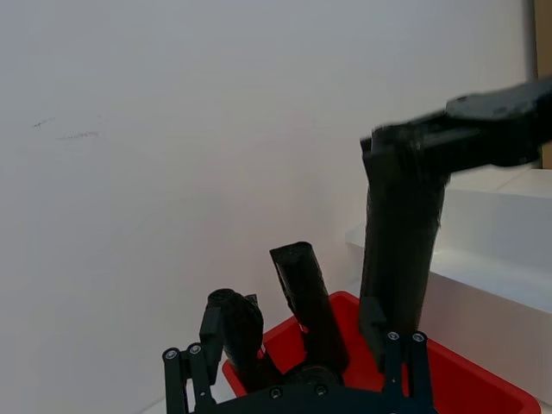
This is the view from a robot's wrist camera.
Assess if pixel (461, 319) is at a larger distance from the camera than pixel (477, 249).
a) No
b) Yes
a
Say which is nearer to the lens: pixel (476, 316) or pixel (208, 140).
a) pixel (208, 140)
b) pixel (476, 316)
b
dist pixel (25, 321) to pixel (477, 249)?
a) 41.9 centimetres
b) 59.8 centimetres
b
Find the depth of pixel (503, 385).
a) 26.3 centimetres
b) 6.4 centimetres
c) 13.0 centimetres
a
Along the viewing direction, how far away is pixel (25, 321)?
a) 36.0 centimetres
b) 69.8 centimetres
a
